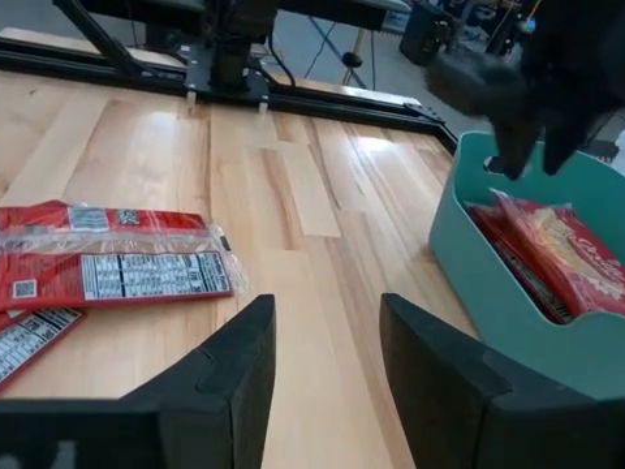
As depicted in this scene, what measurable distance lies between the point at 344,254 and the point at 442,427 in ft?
1.128

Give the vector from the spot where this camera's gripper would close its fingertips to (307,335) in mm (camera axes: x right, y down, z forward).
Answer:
(-9, 59, 217)

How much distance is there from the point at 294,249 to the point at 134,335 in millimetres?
169

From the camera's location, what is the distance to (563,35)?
251 mm

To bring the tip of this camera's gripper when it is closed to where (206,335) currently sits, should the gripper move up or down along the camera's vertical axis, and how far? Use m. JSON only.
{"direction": "down", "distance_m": 0.054}

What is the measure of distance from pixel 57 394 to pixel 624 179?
0.518 metres

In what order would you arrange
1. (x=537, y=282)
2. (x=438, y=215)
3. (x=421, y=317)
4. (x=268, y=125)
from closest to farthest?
1. (x=421, y=317)
2. (x=537, y=282)
3. (x=438, y=215)
4. (x=268, y=125)

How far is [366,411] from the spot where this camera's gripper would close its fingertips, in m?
0.209

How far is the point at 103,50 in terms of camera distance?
556 millimetres

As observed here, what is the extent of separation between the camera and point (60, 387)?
0.245 meters

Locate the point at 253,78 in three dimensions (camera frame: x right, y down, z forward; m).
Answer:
(-0.094, -0.246, 0.663)

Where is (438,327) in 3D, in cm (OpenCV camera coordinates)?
(2.5, 1.9, 8.5)

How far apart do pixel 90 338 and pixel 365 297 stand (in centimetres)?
22.1

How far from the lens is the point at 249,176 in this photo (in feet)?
1.594

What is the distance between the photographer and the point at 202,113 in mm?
582

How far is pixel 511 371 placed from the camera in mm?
67

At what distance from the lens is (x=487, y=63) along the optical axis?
256 mm

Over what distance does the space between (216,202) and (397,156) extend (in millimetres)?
308

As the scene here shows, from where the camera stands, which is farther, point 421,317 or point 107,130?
point 107,130

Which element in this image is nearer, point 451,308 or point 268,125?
point 451,308

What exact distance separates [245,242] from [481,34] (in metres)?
4.585

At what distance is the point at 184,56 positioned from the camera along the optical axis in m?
0.707

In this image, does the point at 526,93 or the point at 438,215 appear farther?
the point at 438,215

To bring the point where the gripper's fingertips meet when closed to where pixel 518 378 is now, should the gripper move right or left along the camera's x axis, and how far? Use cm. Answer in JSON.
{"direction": "right", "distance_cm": 2.6}

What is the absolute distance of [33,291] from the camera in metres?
0.258

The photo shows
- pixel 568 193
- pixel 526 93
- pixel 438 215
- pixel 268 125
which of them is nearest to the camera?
pixel 526 93

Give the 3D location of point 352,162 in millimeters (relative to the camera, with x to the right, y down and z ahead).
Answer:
(53, -99, 580)
